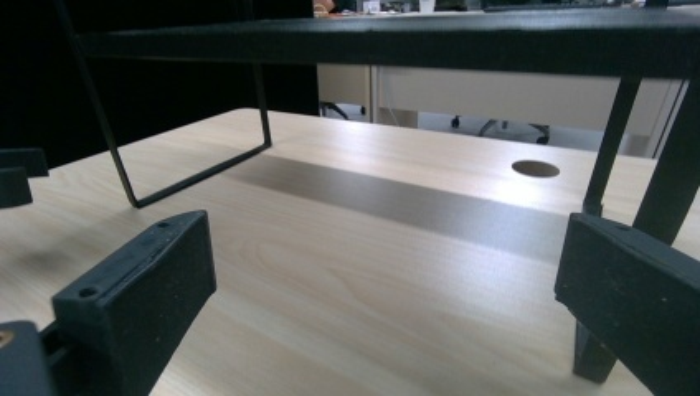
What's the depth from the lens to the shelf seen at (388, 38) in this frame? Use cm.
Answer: Roughly 14.0 centimetres.
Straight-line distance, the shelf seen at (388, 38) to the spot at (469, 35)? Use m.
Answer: I'd say 0.031 metres.
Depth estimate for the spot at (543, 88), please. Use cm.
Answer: The depth is 134.8 centimetres.
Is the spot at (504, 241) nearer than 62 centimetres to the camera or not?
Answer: yes
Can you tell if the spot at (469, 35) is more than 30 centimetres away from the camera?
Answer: no
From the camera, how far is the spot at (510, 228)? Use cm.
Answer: I'd say 32.7 centimetres.
